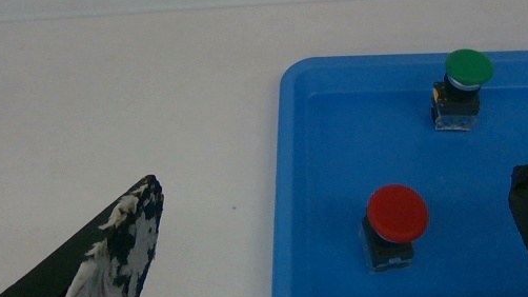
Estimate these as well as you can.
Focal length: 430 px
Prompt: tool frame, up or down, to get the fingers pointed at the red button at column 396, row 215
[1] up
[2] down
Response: 2

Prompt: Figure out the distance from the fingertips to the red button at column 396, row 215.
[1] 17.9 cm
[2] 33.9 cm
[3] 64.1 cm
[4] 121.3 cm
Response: 1

